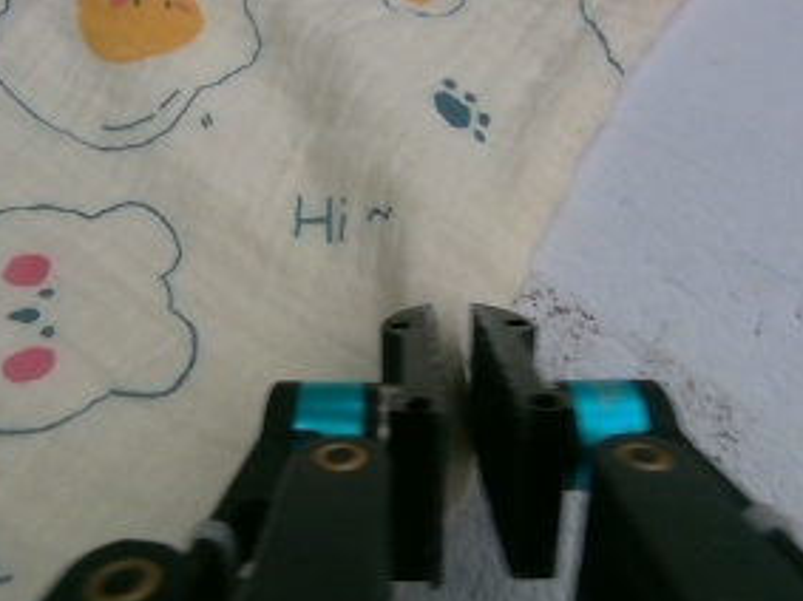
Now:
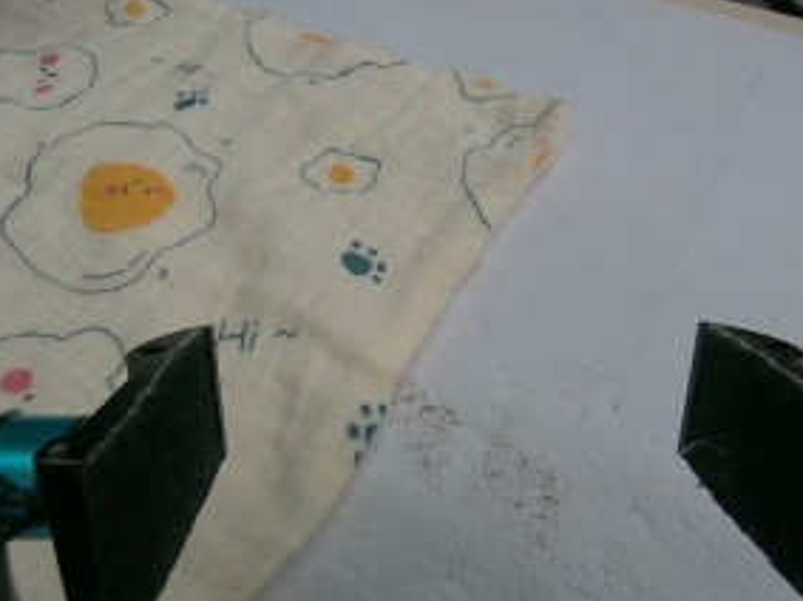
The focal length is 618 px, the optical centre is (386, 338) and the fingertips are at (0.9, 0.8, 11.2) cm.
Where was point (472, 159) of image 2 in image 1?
out of view
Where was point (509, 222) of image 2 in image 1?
[644, 63]
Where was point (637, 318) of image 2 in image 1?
out of view
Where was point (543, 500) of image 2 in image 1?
[718, 437]
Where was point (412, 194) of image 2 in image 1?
[514, 21]
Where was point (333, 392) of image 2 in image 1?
[442, 291]
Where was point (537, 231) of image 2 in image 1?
[683, 76]
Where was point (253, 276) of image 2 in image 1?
[325, 128]
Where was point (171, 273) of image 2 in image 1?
[217, 122]
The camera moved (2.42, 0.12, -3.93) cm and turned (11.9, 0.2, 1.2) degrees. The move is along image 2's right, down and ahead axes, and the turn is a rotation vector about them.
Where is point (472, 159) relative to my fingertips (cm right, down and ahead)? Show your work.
In image 1: out of view, so can't triangulate
Estimated depth ≈ 23.2 cm
Right of the camera = (x - centre x) · depth / focal length = (472 - 386) · 23.2 / 618 = 3.2 cm
Down from the camera = (y - centre y) · depth / focal length = (159 - 338) · 23.2 / 618 = -6.7 cm
Offset = (right, down, depth) - fingertips = (3.2, -6.7, 23.2) - (0.9, 0.8, 11.2) = (2.3, -7.5, 12.0) cm
Between the fingers? no
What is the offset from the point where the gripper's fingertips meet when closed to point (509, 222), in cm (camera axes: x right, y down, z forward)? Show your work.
In image 1: (644, 63)
Lens distortion: small
With the camera's turn undone = (644, 63) rotated by (-11.9, -0.2, -1.2) degrees = (620, 201)
Shift in x = 620 - 509 = 111 px
Pixels from centre = 620 - 386 = 234 px
Depth = (focal length · move right - pixels from centre · move ahead) / shift = (618 · 2.42 - 234 · (-3.93)) / 111 = (1495.56 - (-919.62)) / 111 = 2415.18 / 111 = 21.8 cm
Right of the camera = (x - centre x) · depth / focal length = (509 - 386) · 21.8 / 618 = 4.3 cm
Down from the camera = (y - centre y) · depth / focal length = (222 - 338) · 21.8 / 618 = -4.1 cm
Offset = (right, down, depth) - fingertips = (4.3, -4.1, 21.8) - (0.9, 0.8, 11.2) = (3.4, -4.9, 10.6) cm
Between the fingers? no
